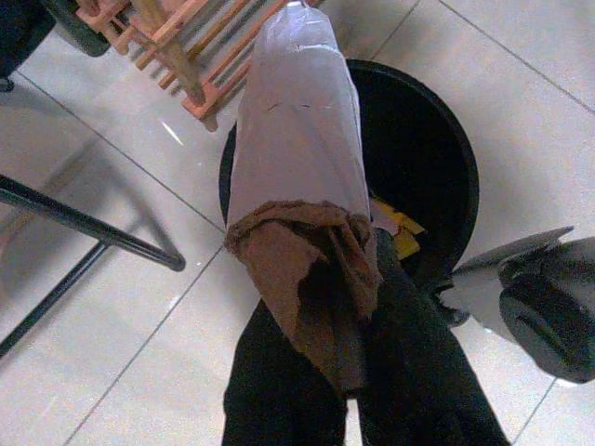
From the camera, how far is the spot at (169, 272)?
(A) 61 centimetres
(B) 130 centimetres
A

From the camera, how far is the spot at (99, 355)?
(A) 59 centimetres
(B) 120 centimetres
A

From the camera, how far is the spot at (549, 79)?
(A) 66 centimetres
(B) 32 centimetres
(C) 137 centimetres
A

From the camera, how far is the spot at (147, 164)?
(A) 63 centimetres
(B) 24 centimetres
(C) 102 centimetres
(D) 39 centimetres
A

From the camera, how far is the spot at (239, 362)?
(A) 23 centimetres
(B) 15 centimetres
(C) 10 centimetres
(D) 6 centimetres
D

